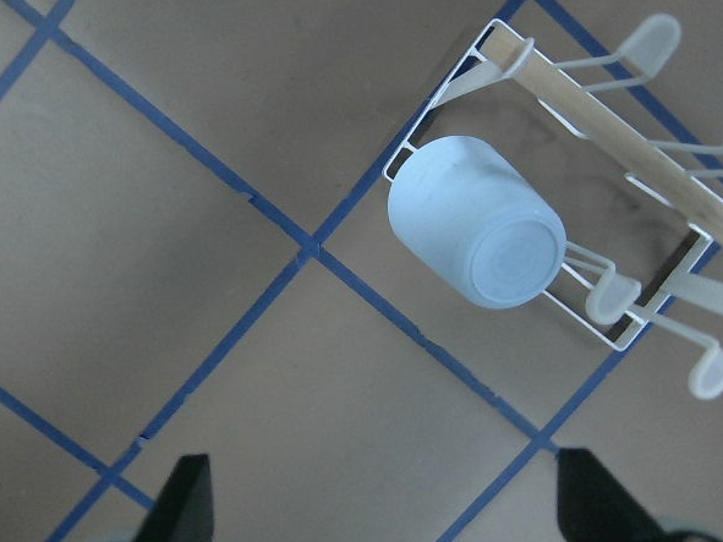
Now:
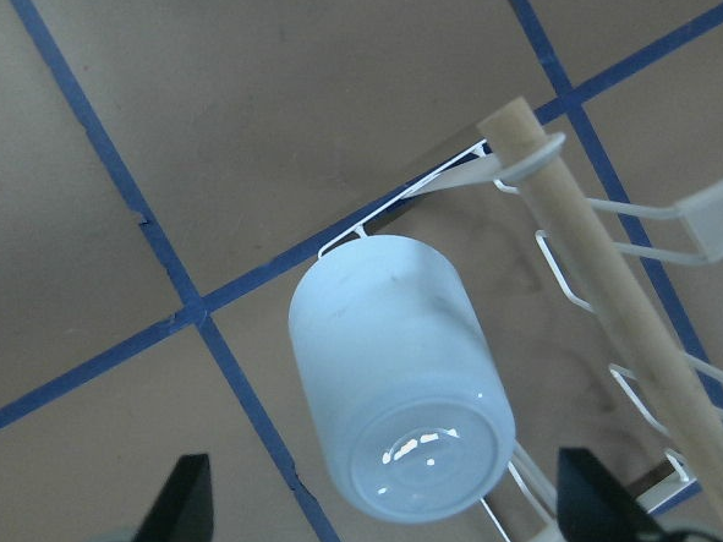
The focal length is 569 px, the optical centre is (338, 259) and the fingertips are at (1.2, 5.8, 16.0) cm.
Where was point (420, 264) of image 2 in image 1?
[467, 150]
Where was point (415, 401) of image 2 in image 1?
[498, 227]
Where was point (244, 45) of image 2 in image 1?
[272, 41]
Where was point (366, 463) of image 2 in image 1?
[480, 276]
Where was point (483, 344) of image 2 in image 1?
[527, 185]
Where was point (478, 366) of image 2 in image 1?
[529, 196]
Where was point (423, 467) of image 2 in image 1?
[515, 267]
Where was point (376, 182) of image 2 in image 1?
[405, 105]
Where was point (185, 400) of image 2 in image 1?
[326, 311]
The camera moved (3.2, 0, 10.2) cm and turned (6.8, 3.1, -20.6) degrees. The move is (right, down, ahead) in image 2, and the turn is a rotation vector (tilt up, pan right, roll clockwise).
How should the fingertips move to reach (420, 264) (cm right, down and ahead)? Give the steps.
Match in image 1: (467, 150)
Lens distortion: small
Without the rotation = (467, 150) rotated by (-6.8, -3.1, 20.6) degrees = (452, 264)
Parallax in x = 452 - 420 = 32 px
Pixels from centre = 452 - 338 = 114 px
Depth = (focal length · move right - pixels from centre · move ahead) / parallax = (569 · 3.2 - 114 · 10.2) / 32 = (1820.8 - 1162.8) / 32 = 658 / 32 = 20.6 cm
Right of the camera = (x - centre x) · depth / focal length = (420 - 338) · 20.6 / 569 = 3.0 cm
Down from the camera = (y - centre y) · depth / focal length = (264 - 259) · 20.6 / 569 = 0.2 cm
Offset = (right, down, depth) - fingertips = (3.0, 0.2, 20.6) - (1.2, 5.8, 16.0) = (1.8, -5.6, 4.6) cm
Between the fingers? no
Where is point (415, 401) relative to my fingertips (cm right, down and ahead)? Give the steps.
Match in image 1: (498, 227)
Lens distortion: small
Without the rotation = (498, 227) rotated by (-6.8, -3.1, 20.6) degrees = (456, 346)
Parallax in y = 346 - 401 = -55 px
Pixels from centre = 346 - 259 = 87 px
Depth = (focal length · move down - pixels from centre · move ahead) / parallax = (569 · 0 - 87 · 10.2) / (-55) = (0 - 887.4) / (-55) = -887.4 / (-55) = 16.1 cm
Right of the camera = (x - centre x) · depth / focal length = (415 - 338) · 16.1 / 569 = 2.2 cm
Down from the camera = (y - centre y) · depth / focal length = (401 - 259) · 16.1 / 569 = 4.0 cm
Offset = (right, down, depth) - fingertips = (2.2, 4.0, 16.1) - (1.2, 5.8, 16.0) = (1.0, -1.8, 0.1) cm
Between the fingers? maybe
